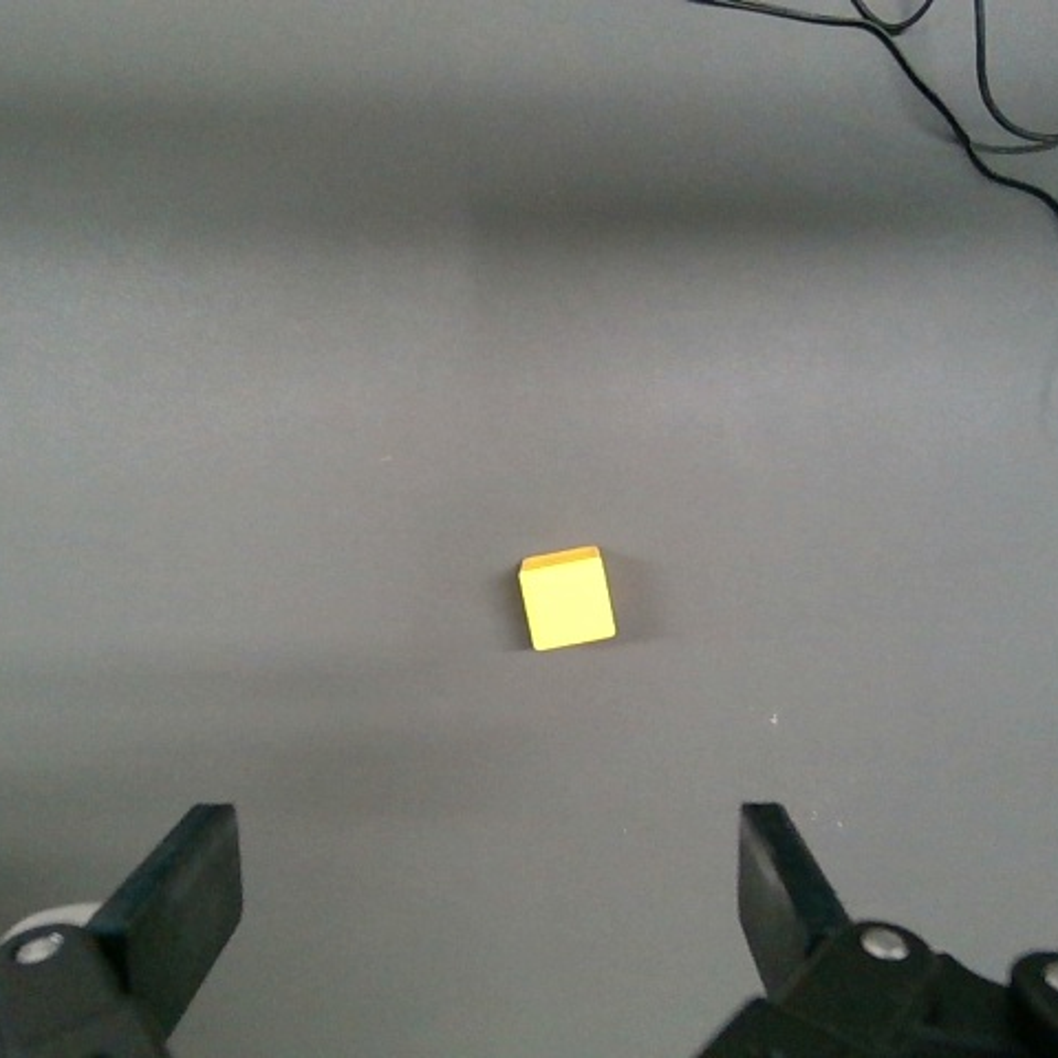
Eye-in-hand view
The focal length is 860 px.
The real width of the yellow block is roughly five centimetres.
